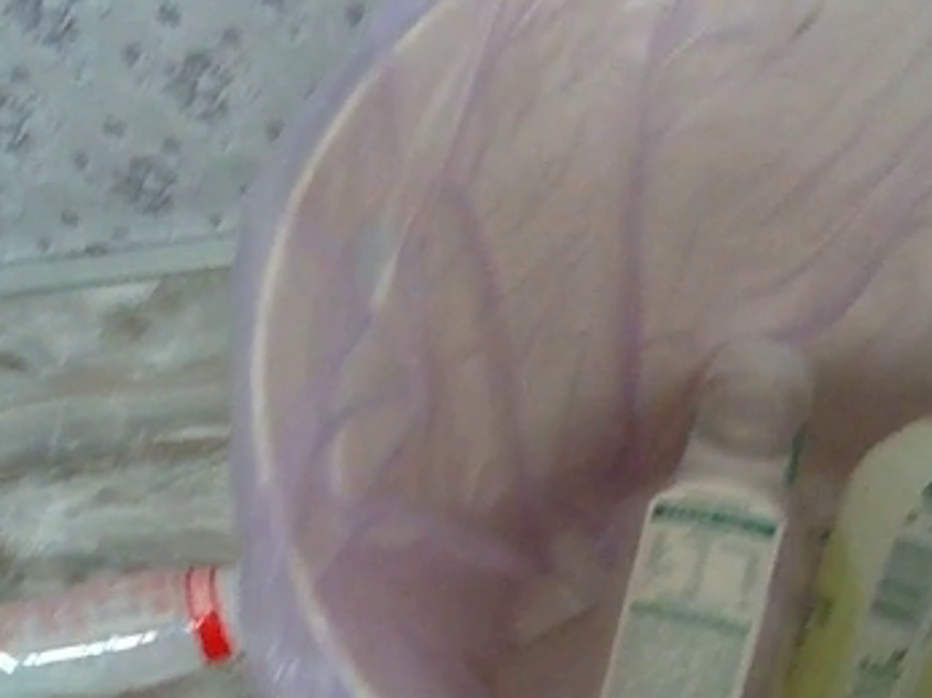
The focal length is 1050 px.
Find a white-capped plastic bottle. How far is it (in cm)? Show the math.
Position in the image: (116, 634)
Edge pixels: (67, 589), (88, 694)
Size in the image = sqrt((88 - 67)^2 + (694 - 589)^2) = 107 px
Actual size ≈ 5.1 cm
Depth = focal length * actual size / size in the image = 1050 * 5.1 / 107 = 50.0 cm
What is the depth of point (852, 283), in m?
0.366
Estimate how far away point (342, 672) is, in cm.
18.3
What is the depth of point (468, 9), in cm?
25.1
